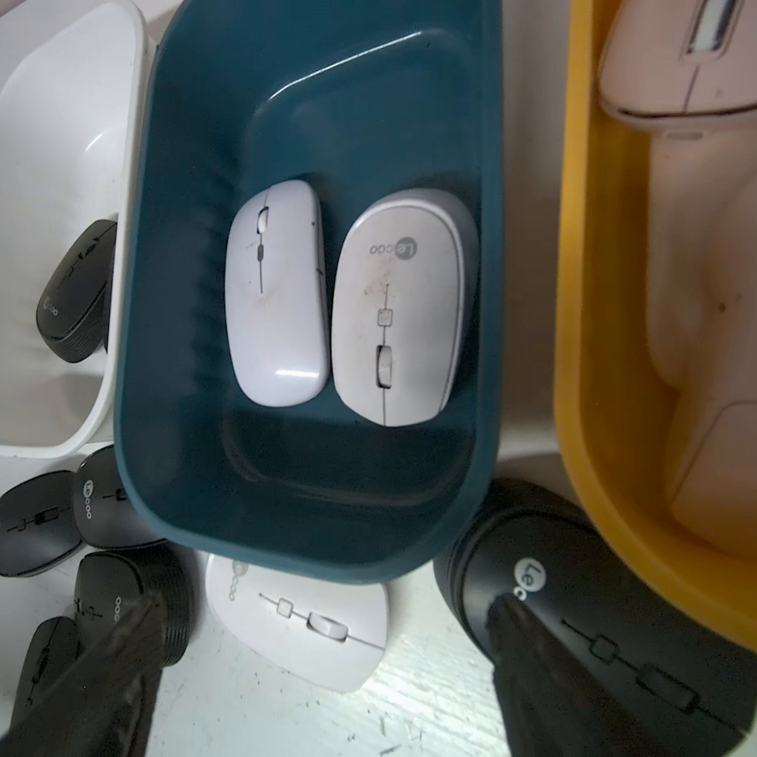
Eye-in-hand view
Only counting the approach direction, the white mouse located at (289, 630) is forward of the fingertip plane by 55mm.
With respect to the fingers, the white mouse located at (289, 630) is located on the left.
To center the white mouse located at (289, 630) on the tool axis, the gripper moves 17mm left and 87mm down.
